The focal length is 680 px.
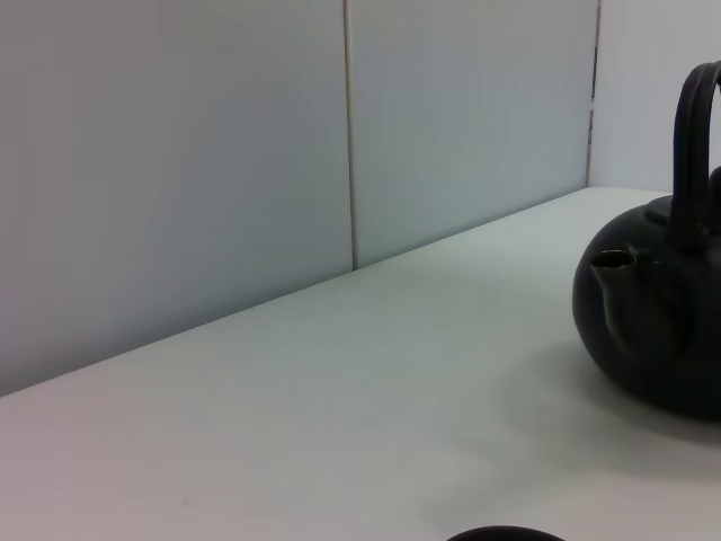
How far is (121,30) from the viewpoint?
1.288ft

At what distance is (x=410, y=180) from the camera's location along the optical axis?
0.591 m

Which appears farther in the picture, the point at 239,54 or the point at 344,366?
the point at 239,54

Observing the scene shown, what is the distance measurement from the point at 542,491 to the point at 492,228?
41.3 centimetres

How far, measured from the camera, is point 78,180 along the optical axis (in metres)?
0.393

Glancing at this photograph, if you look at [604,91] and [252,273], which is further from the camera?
[604,91]

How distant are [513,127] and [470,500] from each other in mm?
493

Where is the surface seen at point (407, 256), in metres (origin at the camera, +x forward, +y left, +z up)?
(0.588, -0.047, 0.014)

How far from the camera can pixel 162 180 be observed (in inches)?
16.91

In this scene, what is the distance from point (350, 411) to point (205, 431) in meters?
0.070

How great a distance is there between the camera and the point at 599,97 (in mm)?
796

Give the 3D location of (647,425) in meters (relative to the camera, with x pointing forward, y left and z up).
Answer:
(0.315, -0.134, -0.069)

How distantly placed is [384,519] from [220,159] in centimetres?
27.5

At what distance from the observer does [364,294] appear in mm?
501

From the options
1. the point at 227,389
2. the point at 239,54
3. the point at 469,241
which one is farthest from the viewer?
the point at 469,241

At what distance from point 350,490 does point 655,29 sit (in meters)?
0.663

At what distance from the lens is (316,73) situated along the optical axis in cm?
49.6

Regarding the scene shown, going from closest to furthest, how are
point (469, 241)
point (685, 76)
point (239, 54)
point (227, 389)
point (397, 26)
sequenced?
1. point (227, 389)
2. point (239, 54)
3. point (397, 26)
4. point (469, 241)
5. point (685, 76)

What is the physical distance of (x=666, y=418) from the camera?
0.320m

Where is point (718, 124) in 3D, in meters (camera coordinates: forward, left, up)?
(0.725, -0.382, 0.156)

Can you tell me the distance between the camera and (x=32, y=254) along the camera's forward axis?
0.384m
